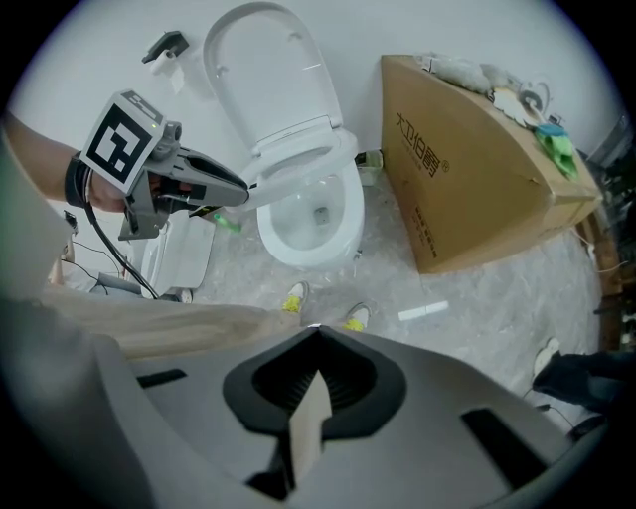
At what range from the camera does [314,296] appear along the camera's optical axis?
75.6cm

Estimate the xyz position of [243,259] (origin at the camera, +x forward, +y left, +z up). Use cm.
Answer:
(94.2, 50.4, -5.1)

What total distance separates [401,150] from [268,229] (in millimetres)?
644

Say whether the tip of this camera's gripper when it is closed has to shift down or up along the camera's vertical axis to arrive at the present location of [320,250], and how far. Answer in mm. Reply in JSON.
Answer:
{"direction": "up", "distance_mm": 59}

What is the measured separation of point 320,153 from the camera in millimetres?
484

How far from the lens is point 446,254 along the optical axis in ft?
1.345

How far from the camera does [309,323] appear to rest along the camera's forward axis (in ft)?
2.360

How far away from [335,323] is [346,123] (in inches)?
41.38

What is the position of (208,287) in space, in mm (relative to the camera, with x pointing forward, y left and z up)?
(960, 833, -267)

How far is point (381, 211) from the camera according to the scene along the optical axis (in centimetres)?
79.4

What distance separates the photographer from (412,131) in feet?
1.282

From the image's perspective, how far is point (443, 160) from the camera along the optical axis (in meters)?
0.302

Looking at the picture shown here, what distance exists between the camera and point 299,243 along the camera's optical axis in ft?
2.146

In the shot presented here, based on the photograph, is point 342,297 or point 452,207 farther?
point 342,297

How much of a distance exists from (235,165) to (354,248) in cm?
95.3

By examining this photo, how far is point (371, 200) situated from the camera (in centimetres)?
83.0

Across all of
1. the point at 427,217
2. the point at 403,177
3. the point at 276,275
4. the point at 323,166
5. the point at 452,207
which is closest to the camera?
the point at 323,166

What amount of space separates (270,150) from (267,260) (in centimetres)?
60.5

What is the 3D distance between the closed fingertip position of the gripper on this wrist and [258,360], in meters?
0.051

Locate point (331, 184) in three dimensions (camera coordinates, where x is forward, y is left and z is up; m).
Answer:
(0.598, -0.053, 0.287)

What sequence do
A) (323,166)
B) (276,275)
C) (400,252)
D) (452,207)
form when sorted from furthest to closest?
(276,275) > (400,252) > (452,207) > (323,166)

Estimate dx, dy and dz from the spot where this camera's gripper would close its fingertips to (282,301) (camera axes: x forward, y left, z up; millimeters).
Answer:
(682, 193, -219)

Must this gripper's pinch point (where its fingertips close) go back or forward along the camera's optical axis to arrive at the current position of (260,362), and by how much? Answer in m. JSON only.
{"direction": "back", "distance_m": 0.047}

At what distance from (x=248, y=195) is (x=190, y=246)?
109.9 cm

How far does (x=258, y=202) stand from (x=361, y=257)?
638 mm

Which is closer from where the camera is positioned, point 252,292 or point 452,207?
point 452,207
